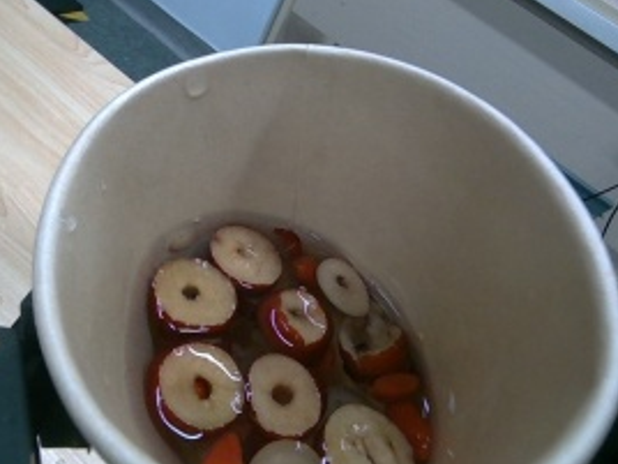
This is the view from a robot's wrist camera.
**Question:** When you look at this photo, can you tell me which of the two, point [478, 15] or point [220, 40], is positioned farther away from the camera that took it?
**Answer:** point [220, 40]

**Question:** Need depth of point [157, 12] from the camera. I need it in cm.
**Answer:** 158

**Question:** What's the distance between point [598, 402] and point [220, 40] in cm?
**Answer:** 165

